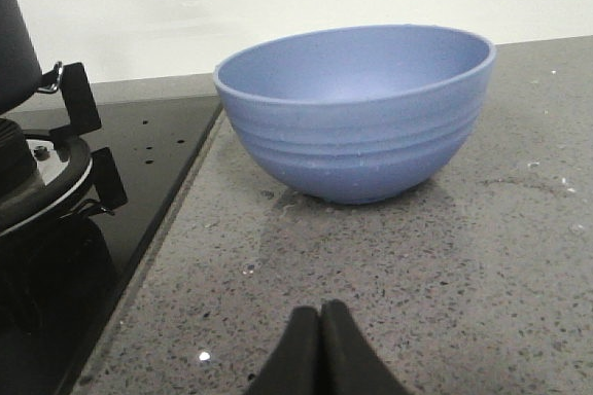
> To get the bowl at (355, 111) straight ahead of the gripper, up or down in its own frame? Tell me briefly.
You'd move up.
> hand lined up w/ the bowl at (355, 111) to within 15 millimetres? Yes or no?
no
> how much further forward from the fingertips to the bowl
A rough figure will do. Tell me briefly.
116 millimetres forward.
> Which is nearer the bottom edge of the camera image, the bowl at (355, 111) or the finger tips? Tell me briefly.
The finger tips are closer to the bottom edge than the bowl at (355, 111).
